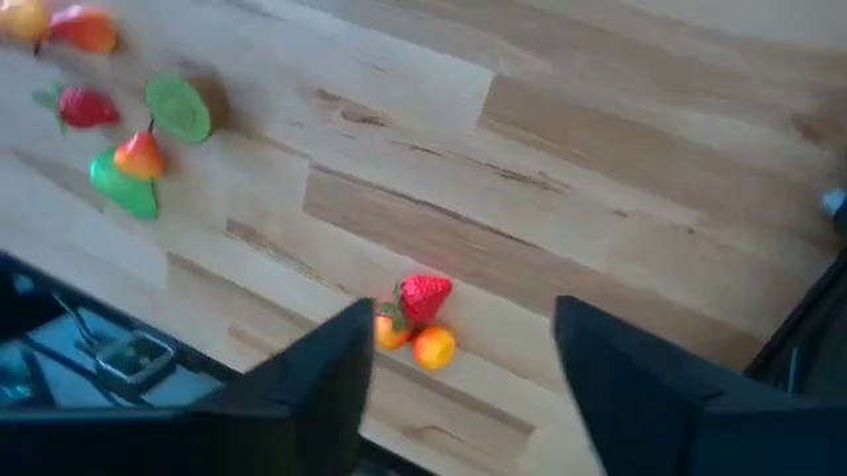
Would the jaws have to travel up or down in the wrist-cam image to be aimed directly at the toy strawberry located at (81, 105)?
[A] up
[B] down
A
Would the jaws have to travel up or down in the wrist-cam image to be aimed directly at the orange fruit located at (433, 345)?
[A] down
[B] up
A
For alignment with the toy strawberry located at (81, 105), would you move the gripper left or right?
[A] left
[B] right
A
remaining end effector advance to the toy strawberry located at (81, 105)?
[A] 0.23 m
[B] 0.14 m
[C] 0.37 m
A
If the gripper moves 0.064 m in the direction it points, is it still short of the orange fruit located at (433, 345), or not?
[A] No
[B] Yes
B
